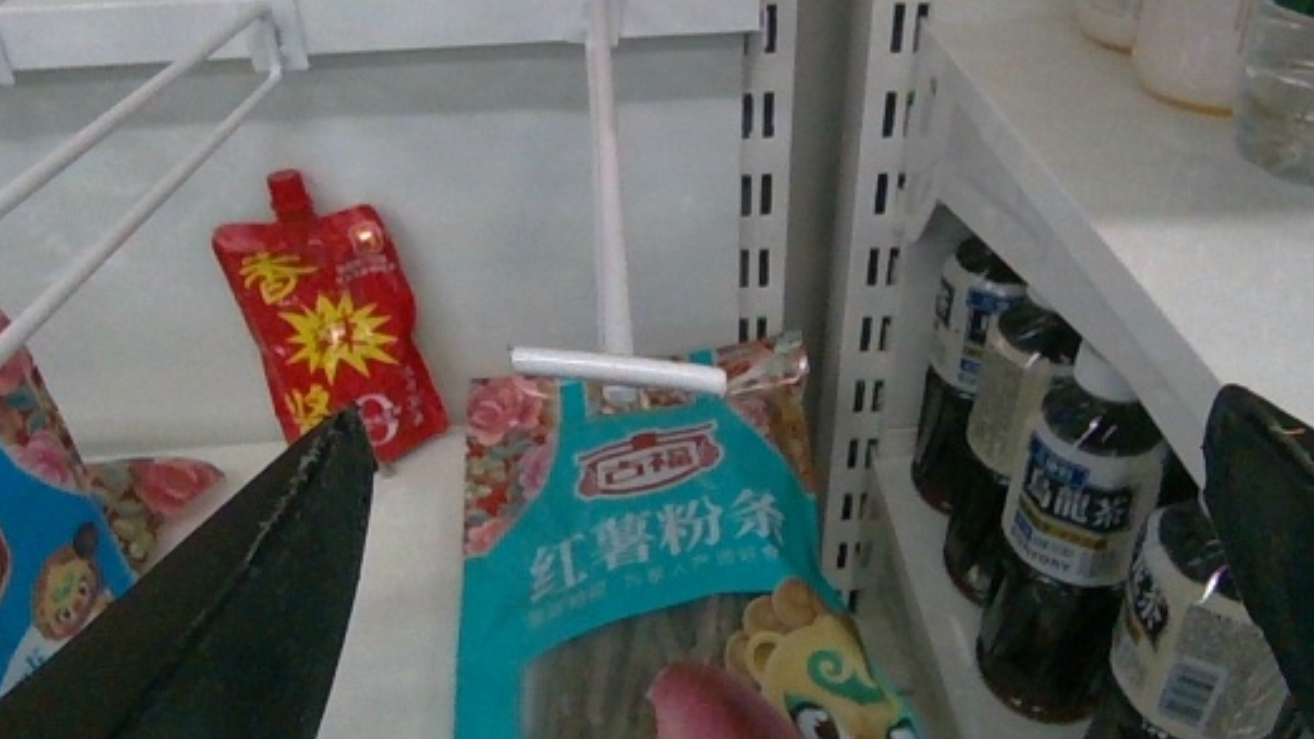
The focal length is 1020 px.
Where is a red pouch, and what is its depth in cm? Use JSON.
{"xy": [319, 278], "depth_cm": 53.9}
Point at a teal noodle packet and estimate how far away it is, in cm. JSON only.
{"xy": [644, 535], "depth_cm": 47.4}
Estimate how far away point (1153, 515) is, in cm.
39.2
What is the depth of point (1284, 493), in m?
0.087
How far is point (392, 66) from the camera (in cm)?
49.3
